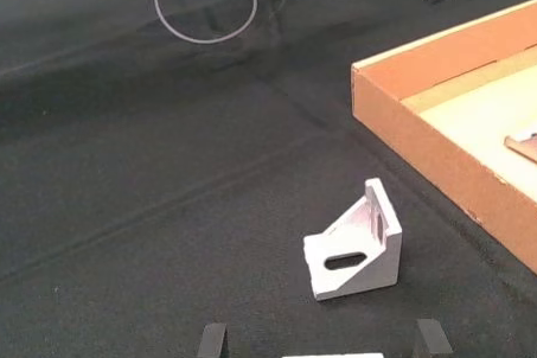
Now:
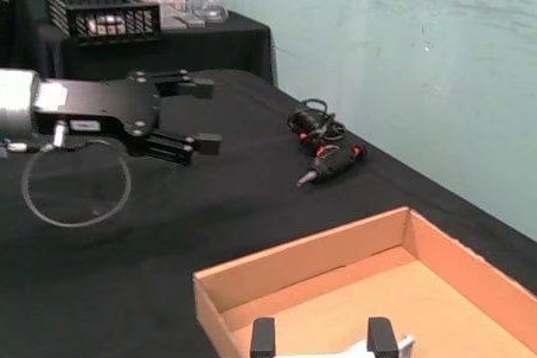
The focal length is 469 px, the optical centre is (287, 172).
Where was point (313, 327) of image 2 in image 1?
[479, 115]
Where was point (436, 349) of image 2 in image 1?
out of view
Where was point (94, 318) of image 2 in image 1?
[250, 124]
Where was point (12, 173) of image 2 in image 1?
[124, 19]
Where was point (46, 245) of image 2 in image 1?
[181, 73]
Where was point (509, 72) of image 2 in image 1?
out of view
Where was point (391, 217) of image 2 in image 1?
out of view
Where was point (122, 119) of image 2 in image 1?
out of view
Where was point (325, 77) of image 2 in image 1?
out of view
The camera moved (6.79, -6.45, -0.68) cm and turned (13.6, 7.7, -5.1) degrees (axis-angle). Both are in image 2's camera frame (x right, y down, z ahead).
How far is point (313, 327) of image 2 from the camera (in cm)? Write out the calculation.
Same point in image 1: (479, 115)
Lens distortion: small
Corrected for the turn = (479, 115) rotated by (-13.6, -7.7, 5.1) degrees = (408, 241)
Shift in x = 408 - 313 = 95 px
Pixels from centre = 408 - 287 = 121 px
Depth = (focal length * move right - pixels from centre * move ahead) / shift = (469 * 6.79 - 121 * (-0.68)) / 95 = (3184.51 - (-82.28)) / 95 = 3266.79 / 95 = 34.4 cm
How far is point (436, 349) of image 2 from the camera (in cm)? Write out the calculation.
Same point in image 1: out of view, so can't triangulate
Depth by eye: about 32.9 cm
